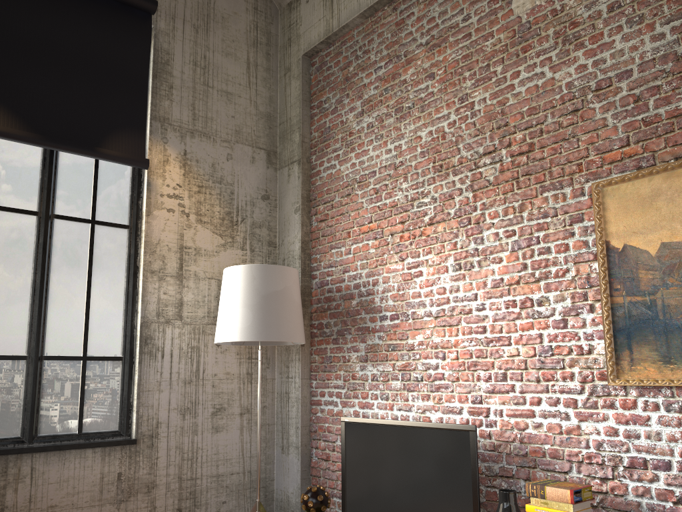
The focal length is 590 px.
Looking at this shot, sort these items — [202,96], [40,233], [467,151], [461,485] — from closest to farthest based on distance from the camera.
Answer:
[461,485]
[467,151]
[40,233]
[202,96]

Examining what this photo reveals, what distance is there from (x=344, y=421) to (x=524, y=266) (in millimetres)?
1608

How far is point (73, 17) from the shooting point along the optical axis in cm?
450

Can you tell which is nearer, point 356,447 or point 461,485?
point 461,485

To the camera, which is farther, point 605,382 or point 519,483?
point 519,483

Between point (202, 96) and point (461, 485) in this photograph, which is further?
point (202, 96)

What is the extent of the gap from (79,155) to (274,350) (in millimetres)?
2252

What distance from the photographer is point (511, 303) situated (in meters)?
3.54

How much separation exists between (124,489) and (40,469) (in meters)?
0.61

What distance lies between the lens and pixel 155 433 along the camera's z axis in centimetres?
452

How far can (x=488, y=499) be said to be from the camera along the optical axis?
3534 millimetres

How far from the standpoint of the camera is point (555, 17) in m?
3.52

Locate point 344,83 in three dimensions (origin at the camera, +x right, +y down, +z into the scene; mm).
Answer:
(31, -1641, 5065)

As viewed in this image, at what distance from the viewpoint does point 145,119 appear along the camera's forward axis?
188 inches

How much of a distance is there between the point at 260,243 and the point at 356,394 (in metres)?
1.68

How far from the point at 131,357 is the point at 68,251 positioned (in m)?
0.92

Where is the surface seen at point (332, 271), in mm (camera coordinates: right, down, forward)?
(-70, -34, 4944)

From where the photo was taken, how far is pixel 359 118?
4888 millimetres

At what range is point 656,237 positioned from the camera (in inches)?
114

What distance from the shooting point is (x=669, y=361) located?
280 centimetres

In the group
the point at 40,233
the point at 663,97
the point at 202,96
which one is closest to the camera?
the point at 663,97

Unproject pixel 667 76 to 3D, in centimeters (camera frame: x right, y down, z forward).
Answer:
(164, -100, 297)

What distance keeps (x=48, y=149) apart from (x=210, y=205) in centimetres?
131
